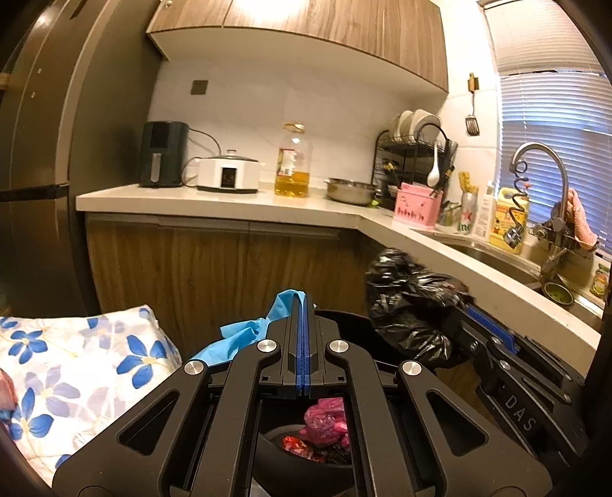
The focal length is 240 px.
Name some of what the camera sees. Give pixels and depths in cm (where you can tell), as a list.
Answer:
- floral cloth (77, 363)
- oil bottle (293, 161): 96.8 cm
- L-shaped white counter (230, 203): 64.2 cm
- air fryer (163, 153): 80.6 cm
- light blue glove (245, 333)

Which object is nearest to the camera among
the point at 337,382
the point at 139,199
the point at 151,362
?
the point at 337,382

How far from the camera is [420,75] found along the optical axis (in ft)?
2.720

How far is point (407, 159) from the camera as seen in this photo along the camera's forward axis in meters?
1.231

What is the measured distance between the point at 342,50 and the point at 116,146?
1.077m

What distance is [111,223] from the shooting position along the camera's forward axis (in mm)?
567

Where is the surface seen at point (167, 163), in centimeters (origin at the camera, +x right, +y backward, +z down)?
(-57.6, -82.8, -34.1)

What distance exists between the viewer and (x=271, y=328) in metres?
0.095

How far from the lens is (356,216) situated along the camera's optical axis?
72.6cm

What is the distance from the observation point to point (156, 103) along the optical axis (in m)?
0.904

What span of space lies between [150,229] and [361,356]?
73.8 cm

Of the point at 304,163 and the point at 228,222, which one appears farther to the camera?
the point at 304,163

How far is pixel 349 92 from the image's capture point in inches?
44.16

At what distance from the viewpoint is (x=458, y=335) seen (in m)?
0.110

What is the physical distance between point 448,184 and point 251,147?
1.022 m

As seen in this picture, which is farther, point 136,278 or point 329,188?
point 329,188

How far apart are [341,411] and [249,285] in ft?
1.679

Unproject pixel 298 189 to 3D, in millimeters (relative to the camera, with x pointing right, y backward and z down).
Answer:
(-22, -1013, -240)
